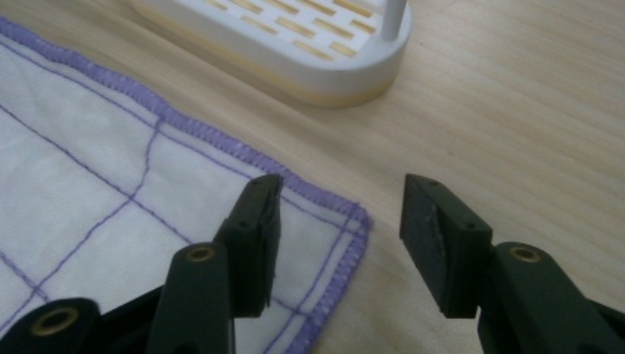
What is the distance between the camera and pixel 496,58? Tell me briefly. In this image, the depth of pixel 496,58 is roughly 16.3 cm.
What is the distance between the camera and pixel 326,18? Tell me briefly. In this image, the depth of pixel 326,18 is roughly 15.8 cm.
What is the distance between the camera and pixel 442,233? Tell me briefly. In this image, the depth of pixel 442,233 is roughly 7.6 cm.
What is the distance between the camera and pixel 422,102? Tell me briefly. In this image, the depth of pixel 422,102 is roughly 15.2 cm.
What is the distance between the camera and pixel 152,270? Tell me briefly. In this image, the depth of pixel 152,270 is roughly 12.2 cm.
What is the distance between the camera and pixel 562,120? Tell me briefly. In this image, the depth of pixel 562,120 is roughly 14.7 cm.
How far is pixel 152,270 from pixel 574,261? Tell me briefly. The 3D distance between pixel 152,270 and pixel 574,261 comes to 16.1 cm.
